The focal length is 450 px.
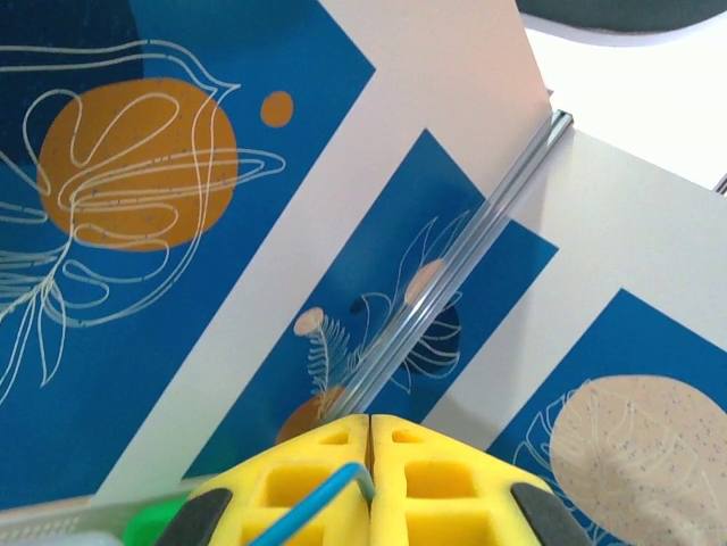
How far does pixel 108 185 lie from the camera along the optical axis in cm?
36.0

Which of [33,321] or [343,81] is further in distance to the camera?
[343,81]

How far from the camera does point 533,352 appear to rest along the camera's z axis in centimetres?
72.3

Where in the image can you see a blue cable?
(301,510)

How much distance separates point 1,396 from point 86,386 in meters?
0.07

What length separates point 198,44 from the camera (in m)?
0.34

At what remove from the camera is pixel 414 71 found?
1.661 ft

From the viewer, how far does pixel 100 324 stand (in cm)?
42.8

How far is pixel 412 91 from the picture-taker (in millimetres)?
523

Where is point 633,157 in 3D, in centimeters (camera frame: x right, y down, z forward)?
(43.4, -18.5, 71.3)

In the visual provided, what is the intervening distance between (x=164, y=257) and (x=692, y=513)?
0.72 meters

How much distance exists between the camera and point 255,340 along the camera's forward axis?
59.0cm

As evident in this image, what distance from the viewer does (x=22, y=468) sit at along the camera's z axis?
1.518 feet

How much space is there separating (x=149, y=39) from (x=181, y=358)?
342 mm

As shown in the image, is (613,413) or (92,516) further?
(613,413)

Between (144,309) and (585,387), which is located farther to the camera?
(585,387)

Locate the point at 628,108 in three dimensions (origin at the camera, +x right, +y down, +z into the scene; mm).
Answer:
(1502, -928, 2511)

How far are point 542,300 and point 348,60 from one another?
497mm
